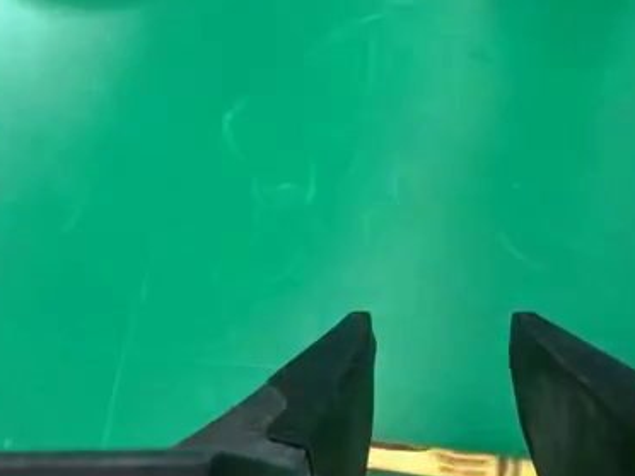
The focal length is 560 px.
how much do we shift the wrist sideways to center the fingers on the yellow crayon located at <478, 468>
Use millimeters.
16 millimeters right
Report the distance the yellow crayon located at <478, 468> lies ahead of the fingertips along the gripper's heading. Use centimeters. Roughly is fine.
4 centimeters
